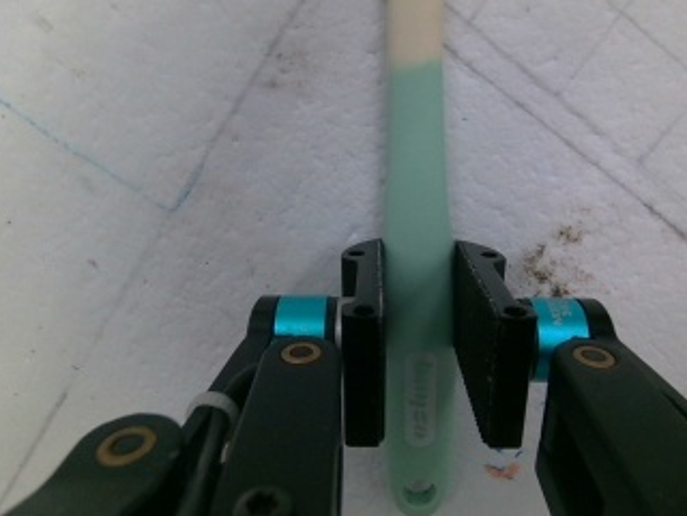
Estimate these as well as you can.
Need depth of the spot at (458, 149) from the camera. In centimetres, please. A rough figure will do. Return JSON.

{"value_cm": 10}

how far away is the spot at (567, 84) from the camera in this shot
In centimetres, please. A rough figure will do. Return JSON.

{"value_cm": 9}

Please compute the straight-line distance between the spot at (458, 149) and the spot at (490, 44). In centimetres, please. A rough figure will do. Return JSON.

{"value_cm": 2}

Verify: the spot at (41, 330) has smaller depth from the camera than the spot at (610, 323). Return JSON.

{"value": false}

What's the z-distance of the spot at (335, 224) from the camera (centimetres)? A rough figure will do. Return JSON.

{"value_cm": 11}

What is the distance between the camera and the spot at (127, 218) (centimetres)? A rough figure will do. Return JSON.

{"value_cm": 11}

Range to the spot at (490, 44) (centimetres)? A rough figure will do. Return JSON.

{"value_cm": 9}

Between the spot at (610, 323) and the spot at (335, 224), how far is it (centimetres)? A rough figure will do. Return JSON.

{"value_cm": 6}

